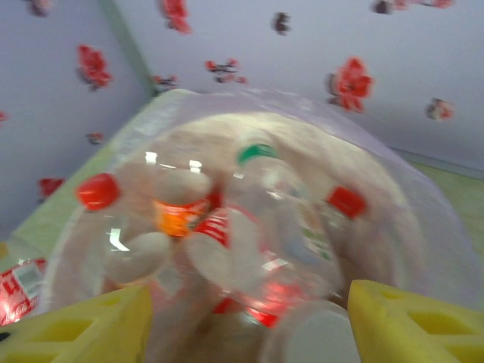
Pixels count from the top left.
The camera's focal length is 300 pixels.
The bottle near [284, 261] vs. the lid near [98, 192] — which is nearer the gripper? Answer in a sentence. Closer one's the bottle.
The red label near [20, 281] sits on which side of the fingers, left or right? Tell me briefly. Going by the photo, left.
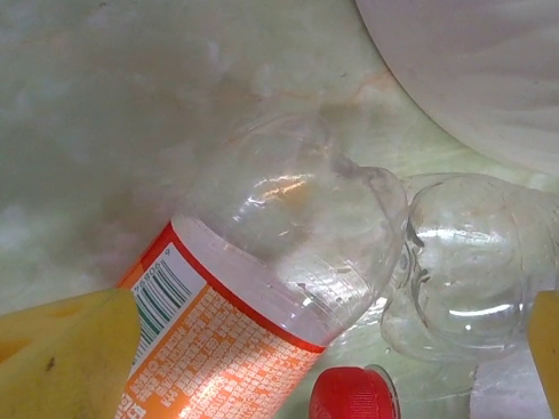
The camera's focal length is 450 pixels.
The orange label sits on which side of the fingers, left or right? Tell me briefly. Going by the photo, left.
